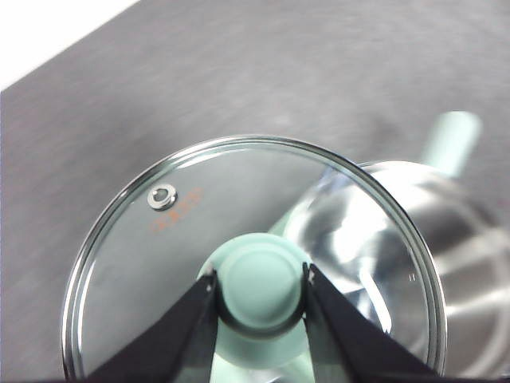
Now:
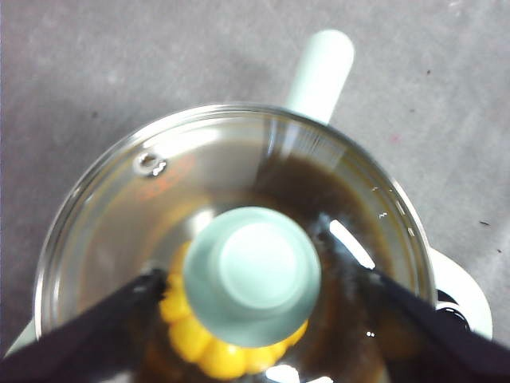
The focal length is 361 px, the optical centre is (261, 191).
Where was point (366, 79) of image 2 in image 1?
[483, 150]
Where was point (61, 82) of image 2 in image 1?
[247, 118]
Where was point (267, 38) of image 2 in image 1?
[402, 106]
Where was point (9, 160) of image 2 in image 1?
hidden
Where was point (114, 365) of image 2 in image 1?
on the gripper
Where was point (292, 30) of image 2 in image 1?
[423, 103]
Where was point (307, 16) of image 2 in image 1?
[437, 93]
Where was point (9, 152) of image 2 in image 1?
hidden
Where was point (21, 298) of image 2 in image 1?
hidden
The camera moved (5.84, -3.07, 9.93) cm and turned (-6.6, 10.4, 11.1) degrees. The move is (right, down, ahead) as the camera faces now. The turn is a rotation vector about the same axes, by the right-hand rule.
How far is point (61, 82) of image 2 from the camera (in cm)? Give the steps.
Match in image 1: (247, 118)
Lens distortion: small
Without the rotation = (247, 118) rotated by (6.6, -10.4, -11.1) degrees = (160, 82)
Parallax in x = 160 − 61 = 99 px
Pixels from centre = 160 − 261 = -101 px
Depth = (focal length × move right − pixels from centre × move ahead) ÷ parallax = (361 × 5.84 − (-101) × 9.93) ÷ 99 = (2108.24 − (-1002.93)) ÷ 99 = 3111.17 ÷ 99 = 31.4 cm
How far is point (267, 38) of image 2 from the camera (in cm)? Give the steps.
Match in image 1: (402, 106)
Lens distortion: small
Without the rotation = (402, 106) rotated by (6.6, -10.4, -11.1) degrees = (312, 47)
Parallax in x = 312 − 267 = 45 px
Pixels from centre = 312 − 261 = 51 px
Depth = (focal length × move right − pixels from centre × move ahead) ÷ parallax = (361 × 5.84 − 51 × 9.93) ÷ 45 = (2108.24 − 506.43) ÷ 45 = 1601.81 ÷ 45 = 35.6 cm
